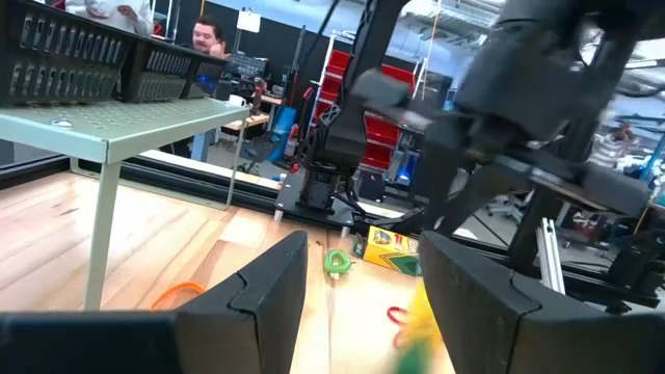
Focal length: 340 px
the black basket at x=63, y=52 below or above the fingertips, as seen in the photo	Above
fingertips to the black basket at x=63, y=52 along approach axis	10.5 cm
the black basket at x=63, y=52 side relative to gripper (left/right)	Left
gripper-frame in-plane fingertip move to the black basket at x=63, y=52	16.3 cm to the left, 6.4 cm up
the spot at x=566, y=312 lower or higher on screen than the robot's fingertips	Lower
